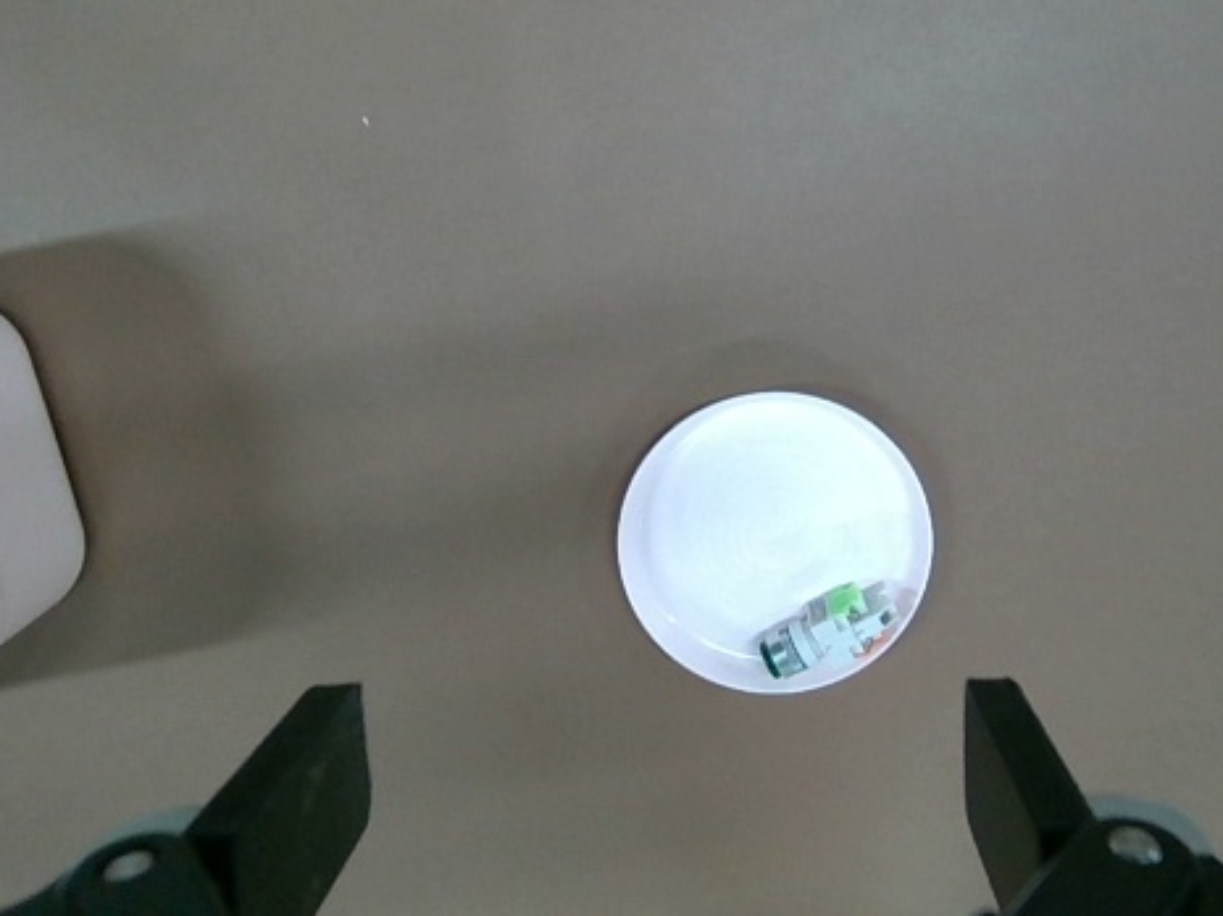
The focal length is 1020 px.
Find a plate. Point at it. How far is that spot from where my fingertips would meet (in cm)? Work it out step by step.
Where the fingertips would meet: at (664, 701), depth ≈ 16.4 cm
Plate: at (774, 498), depth ≈ 60.7 cm
Forward = object depth - fingertip depth = 60.7 - 16.4 = 44.3 cm
Right of the fingertips ≈ 3.6 cm
Down from the fingertips ≈ 4.0 cm
Straight-line distance = sqrt(forward^2 + right^2 + down^2) = sqrt(44.3^2 + 3.6^2 + 4.0^2) = 44.6 cm
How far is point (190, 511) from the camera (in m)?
0.615
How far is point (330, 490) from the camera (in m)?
0.613
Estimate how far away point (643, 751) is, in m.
0.636
